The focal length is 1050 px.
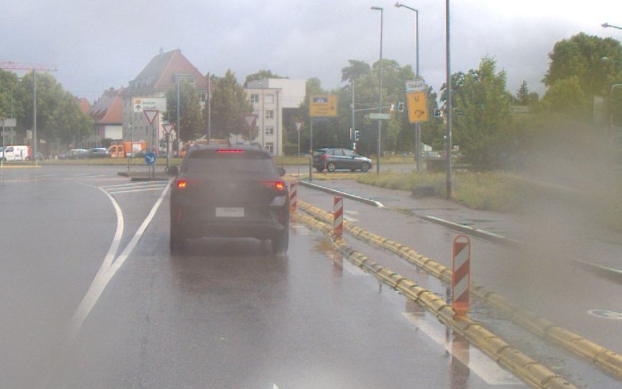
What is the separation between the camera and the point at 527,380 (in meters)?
8.16

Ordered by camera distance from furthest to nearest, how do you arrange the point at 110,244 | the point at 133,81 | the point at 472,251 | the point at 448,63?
the point at 133,81 → the point at 448,63 → the point at 110,244 → the point at 472,251

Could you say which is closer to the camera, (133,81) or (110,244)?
(110,244)

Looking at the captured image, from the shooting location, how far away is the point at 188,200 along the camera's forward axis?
1464 centimetres

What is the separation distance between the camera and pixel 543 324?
9394 millimetres

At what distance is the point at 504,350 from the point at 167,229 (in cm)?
764

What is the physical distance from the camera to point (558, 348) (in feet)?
28.7

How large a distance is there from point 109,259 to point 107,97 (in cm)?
4170

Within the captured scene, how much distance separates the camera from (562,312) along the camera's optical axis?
928 centimetres

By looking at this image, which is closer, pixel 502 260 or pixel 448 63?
pixel 502 260

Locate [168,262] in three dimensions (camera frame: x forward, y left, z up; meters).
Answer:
(14.30, 1.96, -0.88)

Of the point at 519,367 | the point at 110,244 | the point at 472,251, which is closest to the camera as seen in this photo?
the point at 519,367

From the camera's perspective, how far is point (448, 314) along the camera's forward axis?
962cm

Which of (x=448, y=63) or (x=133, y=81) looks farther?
(x=133, y=81)

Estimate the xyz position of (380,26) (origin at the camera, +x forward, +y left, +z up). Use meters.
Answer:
(32.87, -2.14, 5.02)

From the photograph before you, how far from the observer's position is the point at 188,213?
14635 mm

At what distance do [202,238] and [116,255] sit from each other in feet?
4.32

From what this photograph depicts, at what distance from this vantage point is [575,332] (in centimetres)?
870

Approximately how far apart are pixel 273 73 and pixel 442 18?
24868 millimetres

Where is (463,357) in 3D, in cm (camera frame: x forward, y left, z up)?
(822, -116, -119)

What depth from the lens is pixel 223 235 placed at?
48.3ft

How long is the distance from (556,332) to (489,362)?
693mm

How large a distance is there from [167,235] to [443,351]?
6038 millimetres
